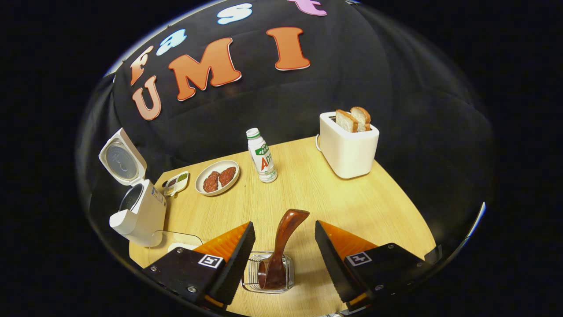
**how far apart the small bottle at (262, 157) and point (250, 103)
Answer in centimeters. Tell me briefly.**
Just about 35 cm.

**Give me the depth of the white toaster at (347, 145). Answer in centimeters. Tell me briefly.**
The depth is 30 cm.

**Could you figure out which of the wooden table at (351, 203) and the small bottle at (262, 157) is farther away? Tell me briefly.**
It would be the small bottle.

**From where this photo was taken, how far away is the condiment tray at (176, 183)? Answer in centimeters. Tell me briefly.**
Close to 54 cm.

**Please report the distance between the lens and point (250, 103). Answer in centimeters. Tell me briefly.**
Somewhere near 58 cm.

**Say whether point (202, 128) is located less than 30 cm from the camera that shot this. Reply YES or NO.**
NO

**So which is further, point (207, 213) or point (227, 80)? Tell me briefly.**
Point (227, 80) is the more distant one.

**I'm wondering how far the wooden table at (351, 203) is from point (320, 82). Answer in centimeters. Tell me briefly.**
It comes to 56 cm.

